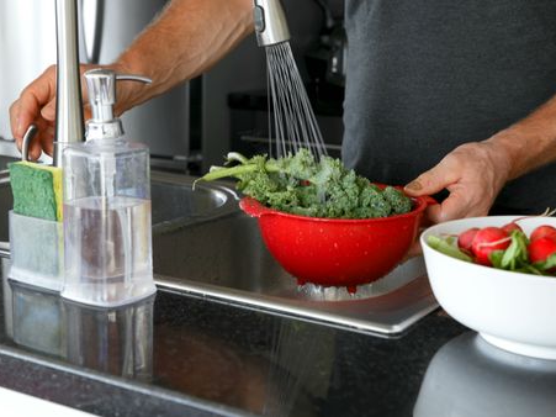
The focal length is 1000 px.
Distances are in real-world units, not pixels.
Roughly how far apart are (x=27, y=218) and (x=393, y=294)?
0.39 m

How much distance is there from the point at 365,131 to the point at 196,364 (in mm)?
966

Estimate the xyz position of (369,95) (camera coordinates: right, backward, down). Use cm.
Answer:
(16, -173, -19)

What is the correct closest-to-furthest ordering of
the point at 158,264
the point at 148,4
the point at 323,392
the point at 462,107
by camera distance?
the point at 323,392 < the point at 158,264 < the point at 462,107 < the point at 148,4

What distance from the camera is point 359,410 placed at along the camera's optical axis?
2.47ft

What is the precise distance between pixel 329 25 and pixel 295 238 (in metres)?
2.34

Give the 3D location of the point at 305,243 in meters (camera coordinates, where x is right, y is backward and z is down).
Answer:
(0.03, -1.04, 0.04)

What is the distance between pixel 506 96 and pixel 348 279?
680mm

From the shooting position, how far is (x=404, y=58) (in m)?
1.68

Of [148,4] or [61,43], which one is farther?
[148,4]

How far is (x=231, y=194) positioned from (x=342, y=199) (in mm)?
574

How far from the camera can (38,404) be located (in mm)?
879

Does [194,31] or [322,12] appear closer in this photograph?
[194,31]

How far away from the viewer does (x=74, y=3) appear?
41.3 inches

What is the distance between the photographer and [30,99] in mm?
1310

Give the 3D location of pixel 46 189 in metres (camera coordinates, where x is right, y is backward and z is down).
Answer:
(-0.24, -1.02, -0.02)

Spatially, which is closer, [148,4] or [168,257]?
[168,257]

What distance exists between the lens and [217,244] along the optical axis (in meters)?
1.36

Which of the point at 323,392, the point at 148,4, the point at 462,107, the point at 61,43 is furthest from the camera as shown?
the point at 148,4

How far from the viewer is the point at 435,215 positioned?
111cm

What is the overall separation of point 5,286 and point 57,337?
0.18m

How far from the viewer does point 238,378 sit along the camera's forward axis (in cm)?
81

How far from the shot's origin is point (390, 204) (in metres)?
1.05
